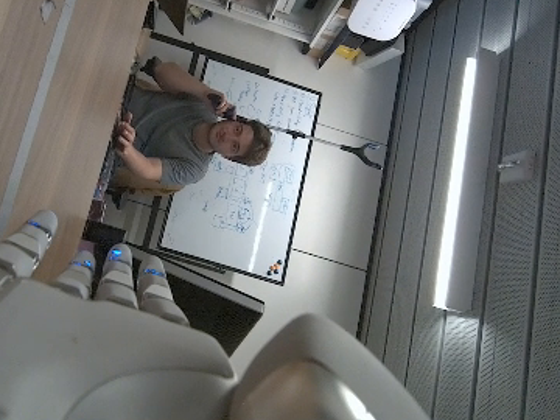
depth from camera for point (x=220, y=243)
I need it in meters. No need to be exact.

2.01 m

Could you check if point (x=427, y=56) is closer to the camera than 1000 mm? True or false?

false

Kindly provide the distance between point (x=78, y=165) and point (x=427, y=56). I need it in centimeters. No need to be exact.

272 cm

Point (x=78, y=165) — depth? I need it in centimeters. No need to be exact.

37 cm

